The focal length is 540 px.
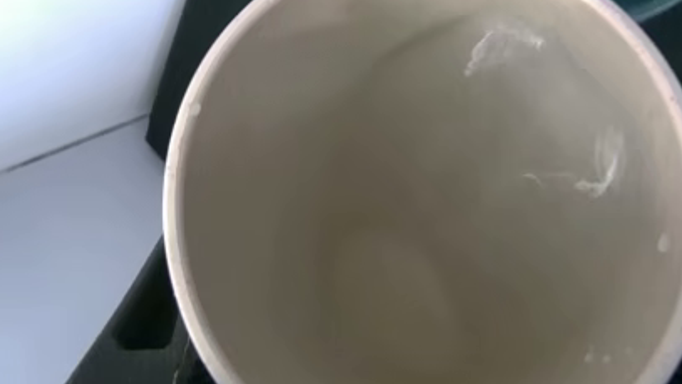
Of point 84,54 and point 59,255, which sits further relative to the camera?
point 59,255

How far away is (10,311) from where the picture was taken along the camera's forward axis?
379mm

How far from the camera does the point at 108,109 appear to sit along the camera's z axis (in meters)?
0.440

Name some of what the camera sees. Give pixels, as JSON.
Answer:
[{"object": "beige tumbler", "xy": [406, 277]}]

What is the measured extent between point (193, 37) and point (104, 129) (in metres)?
0.140

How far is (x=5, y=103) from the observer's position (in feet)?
1.182

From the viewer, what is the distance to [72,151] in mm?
451

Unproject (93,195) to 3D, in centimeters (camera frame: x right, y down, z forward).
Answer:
(-19.8, 0.3, 44.0)

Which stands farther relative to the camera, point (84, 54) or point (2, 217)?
point (2, 217)

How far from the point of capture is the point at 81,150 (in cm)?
45.4

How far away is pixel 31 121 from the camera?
0.391 meters

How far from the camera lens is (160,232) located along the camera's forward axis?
0.449m

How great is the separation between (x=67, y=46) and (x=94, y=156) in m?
0.126

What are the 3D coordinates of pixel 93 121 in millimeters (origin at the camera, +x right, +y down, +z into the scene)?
(-198, -56, 441)

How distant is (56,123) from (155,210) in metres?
0.099

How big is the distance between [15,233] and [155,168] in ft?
0.382

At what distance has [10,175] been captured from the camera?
1.382 feet
